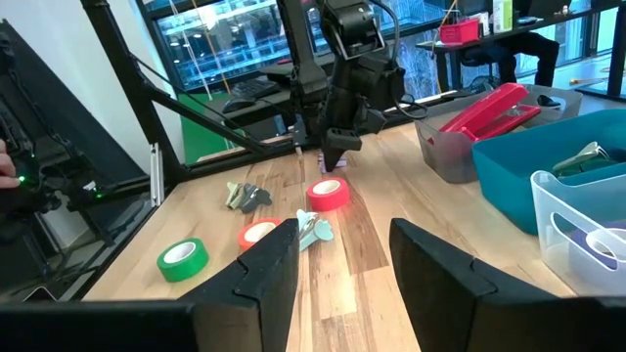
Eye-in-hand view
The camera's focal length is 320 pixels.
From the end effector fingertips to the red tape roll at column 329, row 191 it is 38.0 cm.
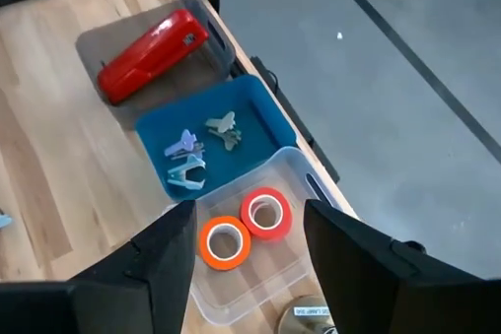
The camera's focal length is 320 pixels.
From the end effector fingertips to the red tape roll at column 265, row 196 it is 29.7 cm.
